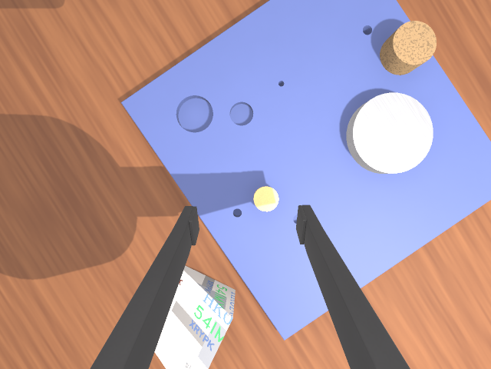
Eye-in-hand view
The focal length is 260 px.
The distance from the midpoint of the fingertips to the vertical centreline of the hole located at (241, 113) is 6.9 cm.
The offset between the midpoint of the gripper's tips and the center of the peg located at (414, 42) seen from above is 15.6 cm.
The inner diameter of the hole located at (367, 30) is 0.7 cm.
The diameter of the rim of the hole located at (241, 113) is 1.7 cm.
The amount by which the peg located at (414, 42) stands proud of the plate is 1.7 cm.
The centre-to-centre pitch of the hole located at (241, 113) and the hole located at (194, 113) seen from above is 3.4 cm.
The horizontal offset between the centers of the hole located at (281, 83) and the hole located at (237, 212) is 9.8 cm.
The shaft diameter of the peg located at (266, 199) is 1.7 cm.
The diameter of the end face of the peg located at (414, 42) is 2.9 cm.
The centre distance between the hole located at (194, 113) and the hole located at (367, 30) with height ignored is 13.7 cm.
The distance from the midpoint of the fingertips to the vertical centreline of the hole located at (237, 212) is 0.7 cm.
